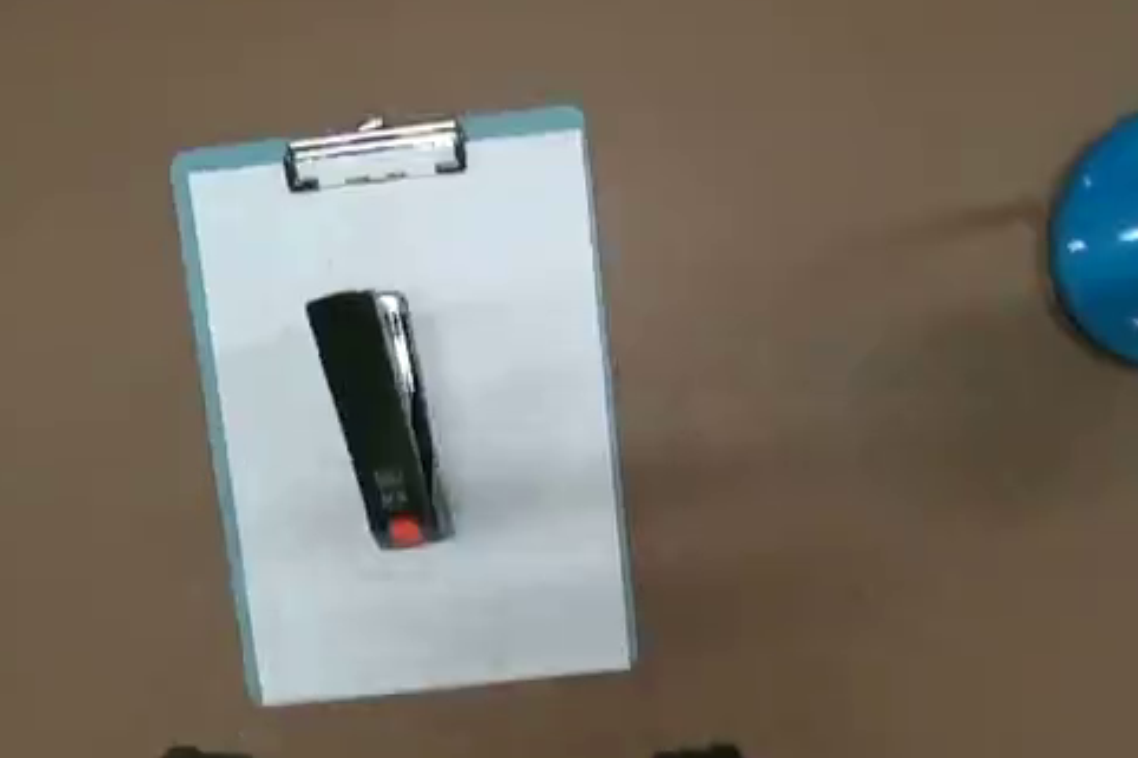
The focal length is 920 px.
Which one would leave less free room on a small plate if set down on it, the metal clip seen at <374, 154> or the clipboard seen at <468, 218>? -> the clipboard
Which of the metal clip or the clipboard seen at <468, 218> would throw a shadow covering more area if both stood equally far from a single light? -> the clipboard
